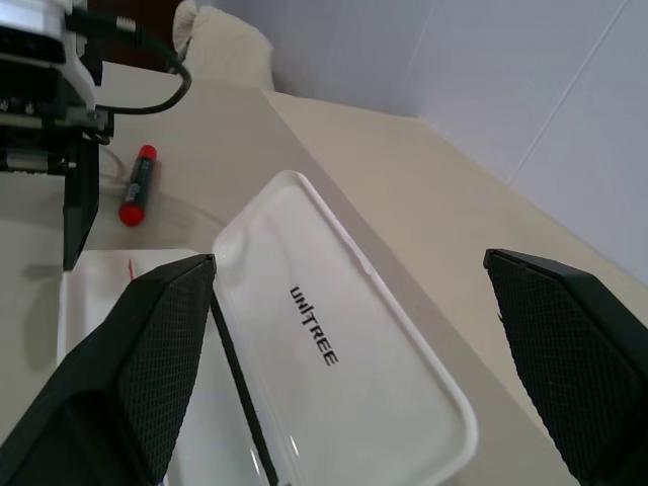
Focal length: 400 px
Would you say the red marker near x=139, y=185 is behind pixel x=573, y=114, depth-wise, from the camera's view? no
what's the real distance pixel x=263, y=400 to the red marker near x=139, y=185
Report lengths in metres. 0.227 metres
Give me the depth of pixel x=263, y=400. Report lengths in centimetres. 21.6 centimetres
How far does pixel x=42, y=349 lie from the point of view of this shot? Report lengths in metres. 0.219 metres
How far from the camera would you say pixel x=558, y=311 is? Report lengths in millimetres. 73 millimetres
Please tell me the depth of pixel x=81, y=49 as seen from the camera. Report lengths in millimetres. 189 millimetres
